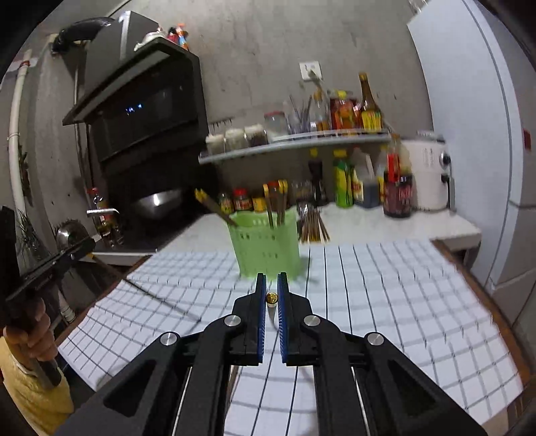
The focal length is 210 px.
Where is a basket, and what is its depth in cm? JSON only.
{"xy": [265, 250], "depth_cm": 42.0}
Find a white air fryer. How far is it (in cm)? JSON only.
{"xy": [427, 155], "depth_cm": 54.9}
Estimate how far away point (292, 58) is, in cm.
67.4
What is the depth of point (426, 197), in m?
0.613
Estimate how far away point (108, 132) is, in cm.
89.2
